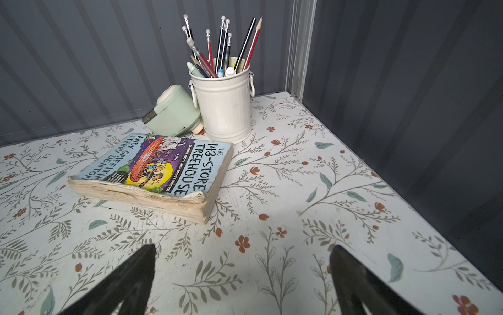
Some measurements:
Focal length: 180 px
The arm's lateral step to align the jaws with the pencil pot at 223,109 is 0.03 m left.
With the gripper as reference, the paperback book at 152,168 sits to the left.
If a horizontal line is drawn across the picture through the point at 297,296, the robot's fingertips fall above it.
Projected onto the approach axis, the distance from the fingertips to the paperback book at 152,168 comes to 0.15 m.
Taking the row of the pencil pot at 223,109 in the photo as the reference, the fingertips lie below it.
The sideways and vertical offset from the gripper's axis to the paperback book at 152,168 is 0.13 m left and 0.04 m down.
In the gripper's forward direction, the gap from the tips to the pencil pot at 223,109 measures 0.22 m.
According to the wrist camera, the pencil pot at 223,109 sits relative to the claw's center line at 0.02 m up.
